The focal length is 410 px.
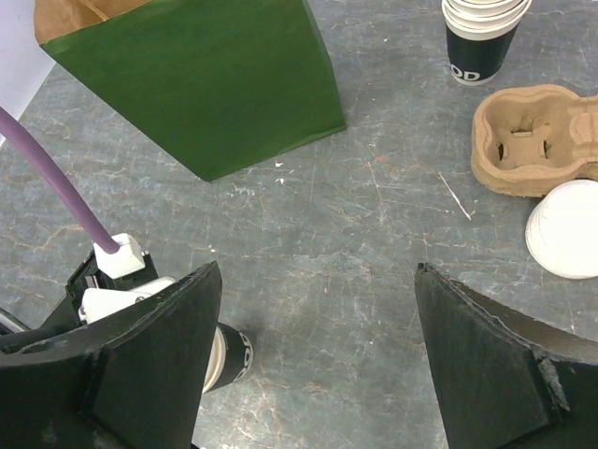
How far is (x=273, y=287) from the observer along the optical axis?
0.500 meters

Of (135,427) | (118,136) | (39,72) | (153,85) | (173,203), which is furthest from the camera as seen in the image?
(39,72)

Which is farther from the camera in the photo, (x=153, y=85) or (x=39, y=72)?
(x=39, y=72)

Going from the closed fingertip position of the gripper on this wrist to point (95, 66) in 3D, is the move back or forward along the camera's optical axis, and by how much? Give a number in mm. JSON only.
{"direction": "forward", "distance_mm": 207}

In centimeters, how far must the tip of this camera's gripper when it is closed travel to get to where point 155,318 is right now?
6.8

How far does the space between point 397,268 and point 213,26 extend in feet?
1.017

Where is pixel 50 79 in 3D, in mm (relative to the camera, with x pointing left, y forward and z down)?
(440, 739, -257)

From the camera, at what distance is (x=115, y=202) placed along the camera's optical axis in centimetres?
61.2

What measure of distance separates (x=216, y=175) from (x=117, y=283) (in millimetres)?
353

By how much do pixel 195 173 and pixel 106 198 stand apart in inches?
6.74

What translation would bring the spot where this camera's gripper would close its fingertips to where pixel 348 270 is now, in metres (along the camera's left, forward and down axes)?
(-0.052, 0.330, 0.038)

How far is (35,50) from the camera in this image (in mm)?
786

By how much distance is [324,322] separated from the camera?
46.8cm

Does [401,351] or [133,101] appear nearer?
[133,101]

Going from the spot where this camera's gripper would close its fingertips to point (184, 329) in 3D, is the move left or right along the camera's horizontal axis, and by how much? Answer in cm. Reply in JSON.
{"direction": "left", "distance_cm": 3.8}

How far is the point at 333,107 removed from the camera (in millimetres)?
489

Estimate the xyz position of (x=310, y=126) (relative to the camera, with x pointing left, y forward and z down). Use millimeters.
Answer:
(-16, 513, -124)

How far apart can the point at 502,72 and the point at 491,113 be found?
12.3 cm

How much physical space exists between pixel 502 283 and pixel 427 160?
170 mm

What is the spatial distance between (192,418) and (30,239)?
644mm

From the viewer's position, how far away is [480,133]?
0.402 m

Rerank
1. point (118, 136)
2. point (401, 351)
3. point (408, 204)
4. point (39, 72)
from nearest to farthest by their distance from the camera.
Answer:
point (401, 351)
point (408, 204)
point (118, 136)
point (39, 72)

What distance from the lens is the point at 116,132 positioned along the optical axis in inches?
25.82

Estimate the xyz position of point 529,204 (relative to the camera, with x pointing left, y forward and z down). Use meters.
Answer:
(-0.261, 0.441, -0.023)

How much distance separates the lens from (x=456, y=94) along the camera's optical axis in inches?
19.97

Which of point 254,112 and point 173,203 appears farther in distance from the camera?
point 173,203

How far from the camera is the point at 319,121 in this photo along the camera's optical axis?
1.659 feet
